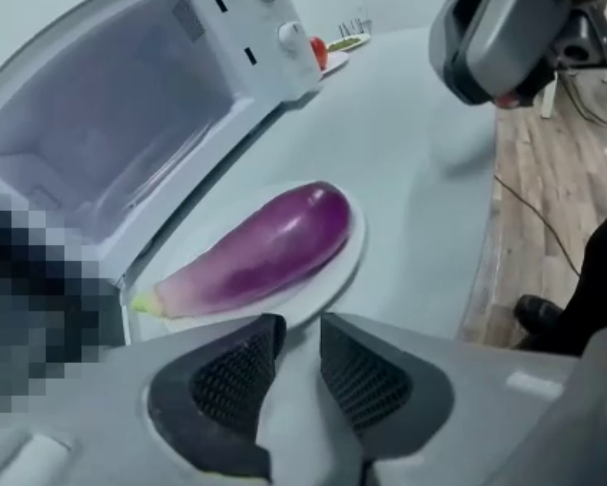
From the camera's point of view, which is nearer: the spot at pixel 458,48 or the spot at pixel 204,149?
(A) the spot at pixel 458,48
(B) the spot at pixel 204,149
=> (A)
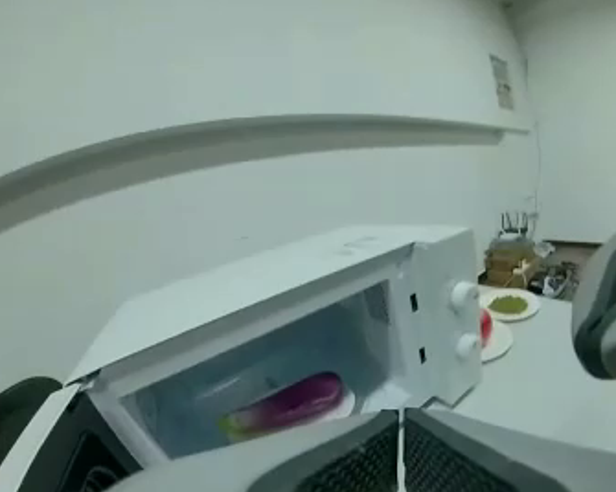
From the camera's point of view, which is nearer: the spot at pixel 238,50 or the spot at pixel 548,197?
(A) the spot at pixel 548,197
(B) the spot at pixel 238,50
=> (B)
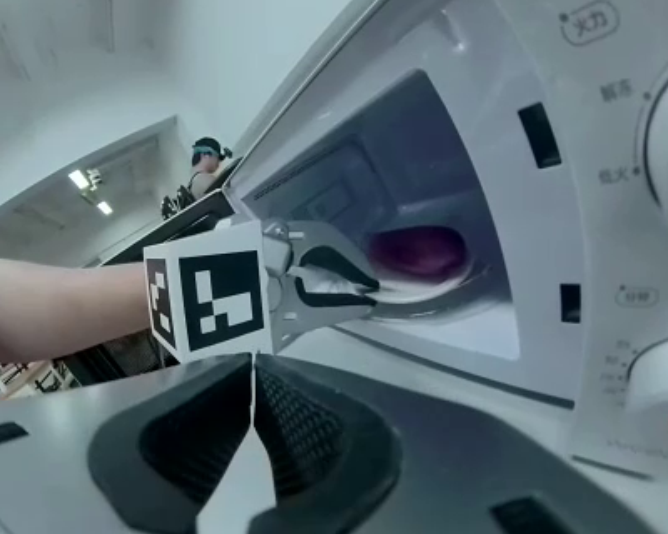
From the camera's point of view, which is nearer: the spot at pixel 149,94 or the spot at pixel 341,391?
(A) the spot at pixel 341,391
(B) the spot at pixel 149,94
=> (A)
